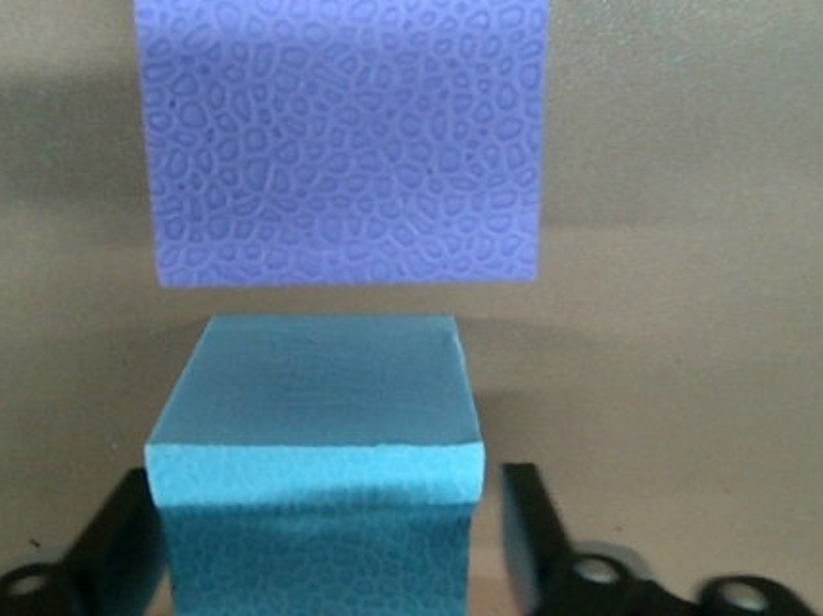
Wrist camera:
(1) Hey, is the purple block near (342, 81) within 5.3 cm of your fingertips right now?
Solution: Nope.
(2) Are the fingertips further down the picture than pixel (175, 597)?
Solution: Nope.
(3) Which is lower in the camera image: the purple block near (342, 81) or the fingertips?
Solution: The fingertips.
